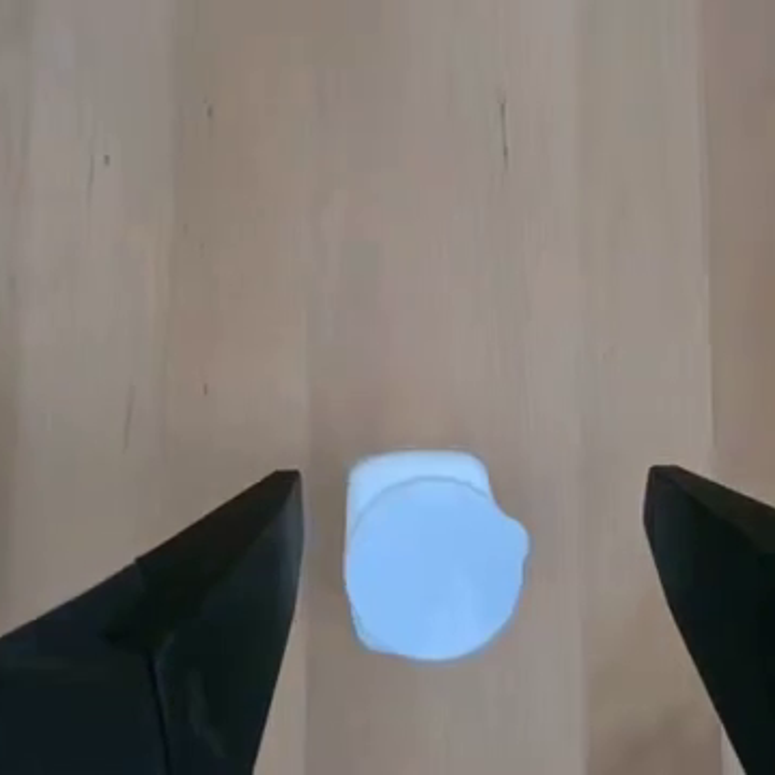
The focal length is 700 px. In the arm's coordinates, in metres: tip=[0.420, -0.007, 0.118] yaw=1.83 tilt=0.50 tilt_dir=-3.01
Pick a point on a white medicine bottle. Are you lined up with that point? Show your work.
White medicine bottle: at (433, 552)
Going straight down, the gripper lands at: (450, 498)
Error right in the image: about -0.004 m
Error up in the image: about -0.011 m
Image right, in the arm's axes = (cos(yaw), sin(yaw)) = (cos(1.83), sin(1.83)) = (-0.256, 0.967)
Image up, in the arm's axes = (-sin(yaw), cos(yaw)) = (-0.967, -0.256)
Move = error right * image right + error up * image up = -0.004 * (-0.256, 0.967) + (-0.011) * (-0.967, -0.256) = (0.012, -0.001) m
Goal = tip + move = (0.420, -0.007) + (0.012, -0.001) = (0.432, -0.008) m
Distance to move = sqrt(0.012^2 + (-0.001)^2) = 0.012 m
Lined up (within 0.02 m)? 0.012 < 0.02, so yes
